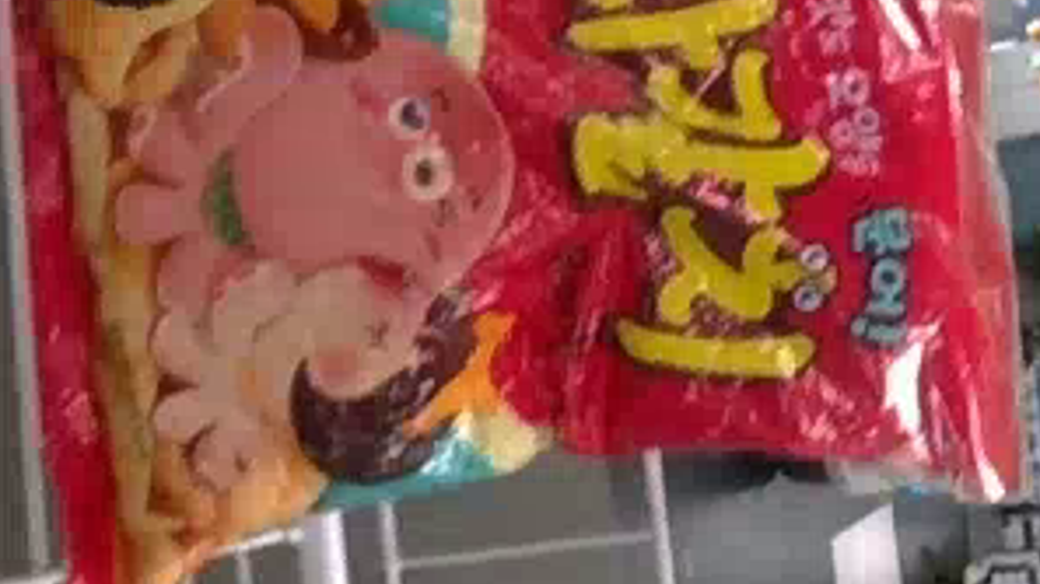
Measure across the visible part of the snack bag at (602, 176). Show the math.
Actual span ~ 20.7 cm
Edge pixels: (32, 260), (982, 121)
Span in the image = sqrt((982 - 32)**2 + (260 - 121)**2) = 960 px
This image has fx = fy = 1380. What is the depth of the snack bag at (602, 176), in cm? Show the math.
Depth = focal length * actual span / span in the image = 1380 * 20.7 / 960 = 29.8 cm
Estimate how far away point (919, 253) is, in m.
0.298
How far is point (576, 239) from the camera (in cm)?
28.7
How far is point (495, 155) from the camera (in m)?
0.274
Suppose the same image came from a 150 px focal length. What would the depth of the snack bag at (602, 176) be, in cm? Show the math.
Depth = focal length * actual span / span in the image = 150 * 20.7 / 960 = 3.2 cm
